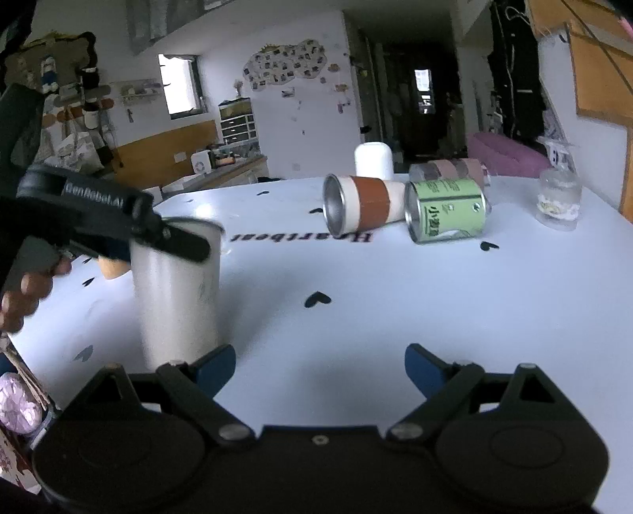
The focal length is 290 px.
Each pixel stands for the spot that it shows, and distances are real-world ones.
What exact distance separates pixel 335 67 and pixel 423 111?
1.928m

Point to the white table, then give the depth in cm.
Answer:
(396, 301), 25.5 cm

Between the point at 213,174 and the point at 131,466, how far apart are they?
8.893 feet

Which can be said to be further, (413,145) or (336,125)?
(413,145)

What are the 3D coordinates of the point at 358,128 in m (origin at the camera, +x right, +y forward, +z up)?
(0.338, 2.562, 1.396)

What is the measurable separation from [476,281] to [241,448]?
267 millimetres

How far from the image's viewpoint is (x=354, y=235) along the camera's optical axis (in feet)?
1.253

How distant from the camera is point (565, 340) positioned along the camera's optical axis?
0.561ft

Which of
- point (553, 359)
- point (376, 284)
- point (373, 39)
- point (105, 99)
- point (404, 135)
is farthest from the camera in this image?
point (404, 135)

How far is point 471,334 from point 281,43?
3.153 metres

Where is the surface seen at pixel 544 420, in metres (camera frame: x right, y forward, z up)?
(0.051, 0.047, -0.034)

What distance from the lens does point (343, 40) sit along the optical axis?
2.099m

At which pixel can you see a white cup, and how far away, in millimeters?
[374,160], 416 millimeters

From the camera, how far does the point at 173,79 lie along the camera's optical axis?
229.7cm

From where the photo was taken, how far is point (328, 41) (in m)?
2.139

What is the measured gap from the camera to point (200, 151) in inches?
107.11

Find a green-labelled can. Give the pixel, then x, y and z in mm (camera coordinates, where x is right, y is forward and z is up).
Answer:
[447,210], at (133, 289, 68)

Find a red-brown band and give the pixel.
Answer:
[364, 204]

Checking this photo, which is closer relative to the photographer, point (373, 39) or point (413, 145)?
point (373, 39)

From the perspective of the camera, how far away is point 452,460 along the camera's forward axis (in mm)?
42

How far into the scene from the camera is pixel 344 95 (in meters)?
2.418

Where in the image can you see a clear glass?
(558, 200)
